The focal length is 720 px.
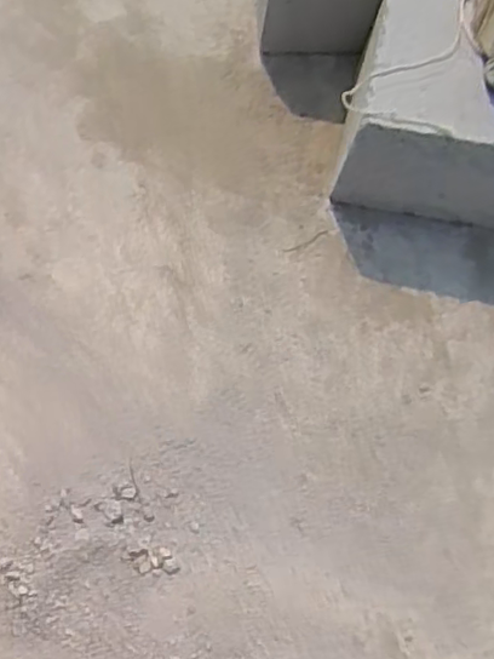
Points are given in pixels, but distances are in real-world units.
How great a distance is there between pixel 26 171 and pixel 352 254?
0.866 ft

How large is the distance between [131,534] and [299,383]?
162 millimetres

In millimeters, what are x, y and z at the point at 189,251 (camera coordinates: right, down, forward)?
(-47, -59, 553)

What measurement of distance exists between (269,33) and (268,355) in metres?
0.265

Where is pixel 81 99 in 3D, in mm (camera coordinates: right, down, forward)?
(-139, -188, 588)

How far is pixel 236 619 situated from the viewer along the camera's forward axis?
0.461m

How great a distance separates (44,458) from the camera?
1.585 ft

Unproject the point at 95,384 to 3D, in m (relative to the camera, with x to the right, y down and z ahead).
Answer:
(-0.112, 0.041, 0.509)

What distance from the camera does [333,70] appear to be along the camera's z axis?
0.623 meters

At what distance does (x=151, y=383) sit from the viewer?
513 mm

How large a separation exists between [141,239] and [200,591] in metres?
0.263

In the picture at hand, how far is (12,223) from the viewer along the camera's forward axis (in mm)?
549

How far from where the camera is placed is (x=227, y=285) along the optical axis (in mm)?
548

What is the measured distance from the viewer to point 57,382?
508 mm

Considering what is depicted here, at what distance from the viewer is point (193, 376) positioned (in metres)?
0.518

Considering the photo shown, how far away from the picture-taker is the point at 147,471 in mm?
487
